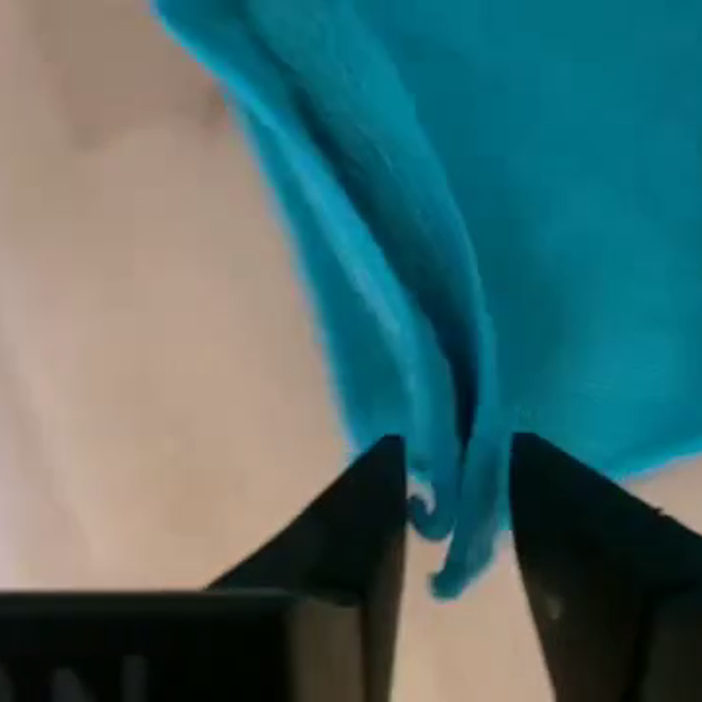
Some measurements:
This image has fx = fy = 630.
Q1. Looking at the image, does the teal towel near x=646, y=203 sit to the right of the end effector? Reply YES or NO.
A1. YES

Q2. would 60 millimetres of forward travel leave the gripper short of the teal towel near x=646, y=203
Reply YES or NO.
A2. NO

